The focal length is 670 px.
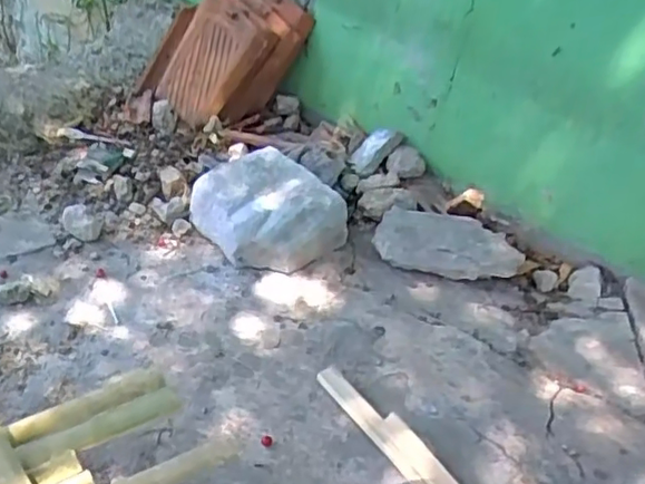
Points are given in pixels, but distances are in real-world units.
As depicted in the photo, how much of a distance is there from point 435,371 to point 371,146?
0.557m

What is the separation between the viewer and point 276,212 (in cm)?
112.2

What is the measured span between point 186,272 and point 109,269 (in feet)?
0.439

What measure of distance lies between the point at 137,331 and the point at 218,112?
2.217 ft

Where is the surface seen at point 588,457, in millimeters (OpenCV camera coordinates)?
(337, 276, 872)

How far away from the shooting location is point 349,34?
55.90 inches

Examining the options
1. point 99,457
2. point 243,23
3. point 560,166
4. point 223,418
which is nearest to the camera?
point 99,457

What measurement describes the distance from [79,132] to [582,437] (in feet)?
3.806

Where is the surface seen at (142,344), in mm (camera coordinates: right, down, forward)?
(-275, 155, 989)

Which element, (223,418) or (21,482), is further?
(223,418)

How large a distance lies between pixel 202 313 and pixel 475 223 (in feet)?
1.692

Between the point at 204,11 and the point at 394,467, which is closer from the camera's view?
the point at 394,467

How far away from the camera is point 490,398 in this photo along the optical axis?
0.944 m

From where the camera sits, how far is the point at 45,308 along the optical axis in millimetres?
1032

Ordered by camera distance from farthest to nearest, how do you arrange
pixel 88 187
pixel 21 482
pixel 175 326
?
pixel 88 187 > pixel 175 326 > pixel 21 482

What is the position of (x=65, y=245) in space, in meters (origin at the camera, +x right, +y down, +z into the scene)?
(-0.463, 0.007, 1.170)

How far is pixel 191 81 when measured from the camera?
147.4 centimetres

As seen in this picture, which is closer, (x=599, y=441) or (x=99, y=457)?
(x=99, y=457)

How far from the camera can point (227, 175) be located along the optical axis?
3.932 feet

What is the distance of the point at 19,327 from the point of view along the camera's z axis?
0.991 m

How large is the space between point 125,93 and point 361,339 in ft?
2.976

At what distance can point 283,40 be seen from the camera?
1.431 meters

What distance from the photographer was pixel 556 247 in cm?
122.4
